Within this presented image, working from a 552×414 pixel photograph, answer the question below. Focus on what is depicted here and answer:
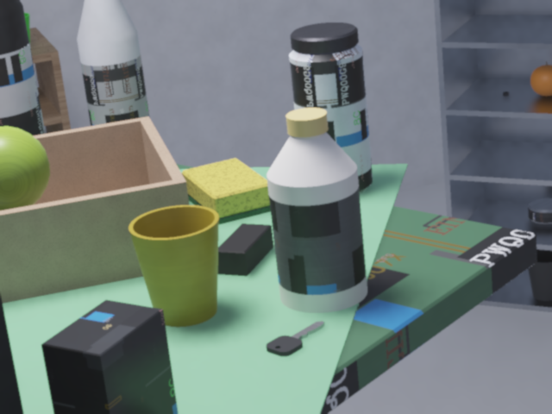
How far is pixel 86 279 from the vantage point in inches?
42.69

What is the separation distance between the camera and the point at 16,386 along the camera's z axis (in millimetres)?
830

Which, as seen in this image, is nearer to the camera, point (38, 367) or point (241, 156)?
point (38, 367)

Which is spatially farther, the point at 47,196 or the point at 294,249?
the point at 47,196

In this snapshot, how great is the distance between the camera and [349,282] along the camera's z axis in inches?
39.19

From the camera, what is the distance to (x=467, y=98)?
9.961 feet

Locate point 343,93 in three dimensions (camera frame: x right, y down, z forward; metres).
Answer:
(0.060, -0.100, 1.176)

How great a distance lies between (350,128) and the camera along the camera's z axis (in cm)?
118.9

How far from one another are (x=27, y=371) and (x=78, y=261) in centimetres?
14.2

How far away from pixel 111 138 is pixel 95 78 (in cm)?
8.6

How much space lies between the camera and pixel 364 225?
3.773ft

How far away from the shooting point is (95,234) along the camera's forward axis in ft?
3.522

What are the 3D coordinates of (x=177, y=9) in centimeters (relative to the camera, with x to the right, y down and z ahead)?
(-25.8, -51.7, 347.3)

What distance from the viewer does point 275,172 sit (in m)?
0.979

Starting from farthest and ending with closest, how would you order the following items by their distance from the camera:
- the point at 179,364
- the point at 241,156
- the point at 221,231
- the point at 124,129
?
the point at 241,156, the point at 124,129, the point at 221,231, the point at 179,364

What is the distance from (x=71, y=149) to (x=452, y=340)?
185.8 centimetres

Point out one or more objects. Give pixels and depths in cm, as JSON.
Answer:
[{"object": "block", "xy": [244, 249], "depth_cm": 107.0}, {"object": "bottle", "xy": [316, 219], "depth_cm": 97.0}]

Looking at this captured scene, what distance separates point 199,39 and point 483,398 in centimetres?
131.6
